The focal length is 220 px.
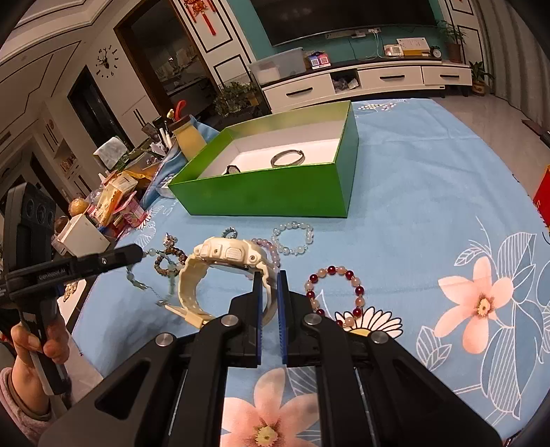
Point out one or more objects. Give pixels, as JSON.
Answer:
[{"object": "cream watch", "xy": [225, 271]}, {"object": "red box", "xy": [545, 201]}]

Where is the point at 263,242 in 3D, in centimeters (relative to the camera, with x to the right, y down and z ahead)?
(-1.4, 2.3, 25.6)

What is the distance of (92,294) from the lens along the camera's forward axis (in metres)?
0.326

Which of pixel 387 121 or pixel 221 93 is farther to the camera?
pixel 221 93

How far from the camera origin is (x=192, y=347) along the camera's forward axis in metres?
0.067

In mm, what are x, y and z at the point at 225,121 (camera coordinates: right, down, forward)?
(-463, -959, 1830)

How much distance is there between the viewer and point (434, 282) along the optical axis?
0.147 meters

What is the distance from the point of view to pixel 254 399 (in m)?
0.135

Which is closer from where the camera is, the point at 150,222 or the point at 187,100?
the point at 150,222

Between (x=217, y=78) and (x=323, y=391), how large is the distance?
2.455 m

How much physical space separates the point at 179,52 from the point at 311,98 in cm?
320.2

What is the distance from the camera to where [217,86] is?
190.4 cm

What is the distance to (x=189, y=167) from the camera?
0.364 m

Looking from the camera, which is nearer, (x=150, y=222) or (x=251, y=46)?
(x=150, y=222)

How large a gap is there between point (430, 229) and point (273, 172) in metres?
0.179

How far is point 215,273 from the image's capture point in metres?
0.251

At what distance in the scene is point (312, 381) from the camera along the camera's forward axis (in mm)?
134

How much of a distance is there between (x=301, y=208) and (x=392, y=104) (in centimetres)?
41.7
